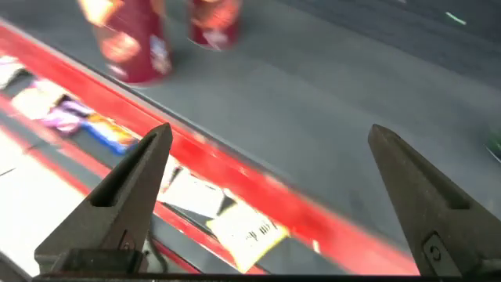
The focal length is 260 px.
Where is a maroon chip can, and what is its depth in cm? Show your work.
Pixel: (214, 12)
Opposite edges: (190, 25), (238, 25)
Size in the image = 238 − 190 = 48 px
Real size ≈ 5.8 cm
Depth = focal length × real size / size in the image = 260 × 5.8 / 48 = 31.4 cm
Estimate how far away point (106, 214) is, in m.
0.069
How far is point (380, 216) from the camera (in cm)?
21.8
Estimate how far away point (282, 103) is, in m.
0.282
